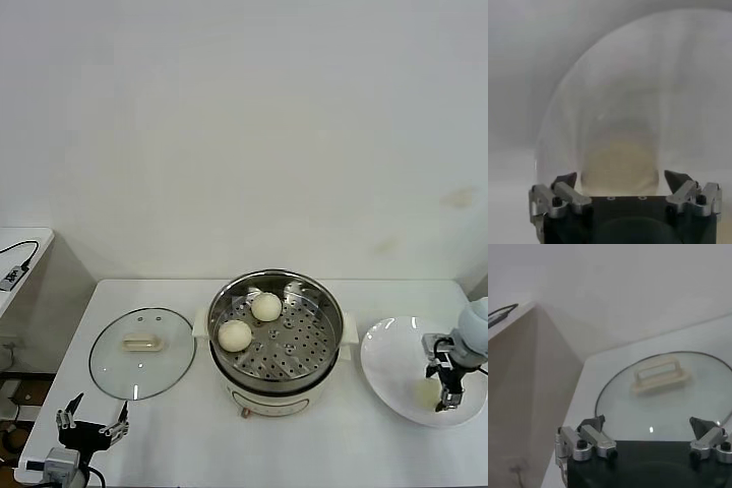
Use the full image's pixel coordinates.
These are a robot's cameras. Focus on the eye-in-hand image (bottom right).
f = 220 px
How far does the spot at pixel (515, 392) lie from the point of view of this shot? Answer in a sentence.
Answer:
In this image, the depth of the spot at pixel (515, 392) is roughly 77 centimeters.
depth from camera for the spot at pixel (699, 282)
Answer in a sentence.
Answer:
The spot at pixel (699, 282) appears at a camera distance of 55 centimeters.
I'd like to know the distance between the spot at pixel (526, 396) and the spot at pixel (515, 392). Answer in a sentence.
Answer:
Taking depth into account, the spot at pixel (526, 396) and the spot at pixel (515, 392) are 4 centimeters apart.
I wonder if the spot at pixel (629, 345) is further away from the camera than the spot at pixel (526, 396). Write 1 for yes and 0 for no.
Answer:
0
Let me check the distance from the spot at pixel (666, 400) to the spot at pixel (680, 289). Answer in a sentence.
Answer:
The segment joining the spot at pixel (666, 400) and the spot at pixel (680, 289) has a length of 33 centimeters.
